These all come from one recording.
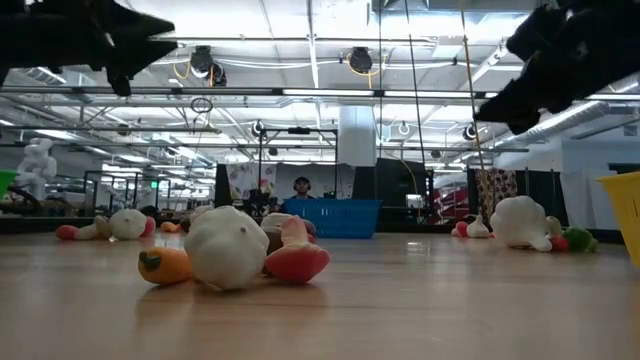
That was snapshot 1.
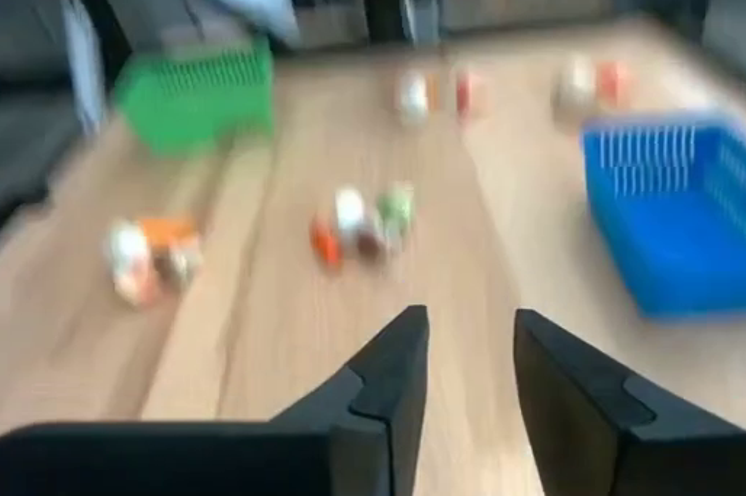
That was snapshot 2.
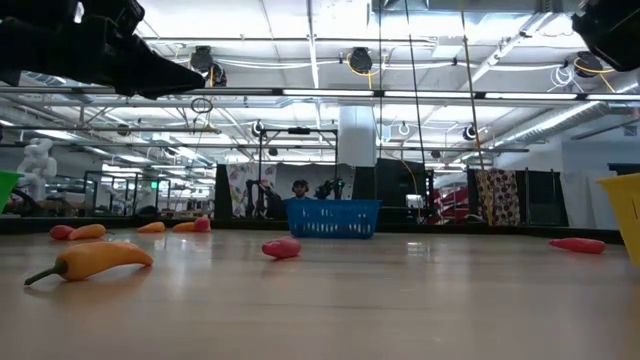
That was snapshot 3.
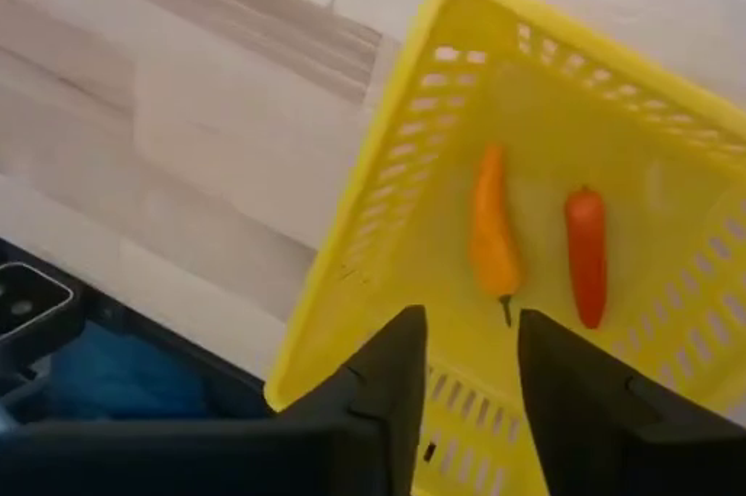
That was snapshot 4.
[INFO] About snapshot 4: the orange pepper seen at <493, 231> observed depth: 16.6 cm
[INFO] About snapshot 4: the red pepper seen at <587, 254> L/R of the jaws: right
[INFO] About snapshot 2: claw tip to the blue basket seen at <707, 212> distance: 31.6 cm
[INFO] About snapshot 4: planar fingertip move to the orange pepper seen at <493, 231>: 1.0 cm right; 0.2 cm up
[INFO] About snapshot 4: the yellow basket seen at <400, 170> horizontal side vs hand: left
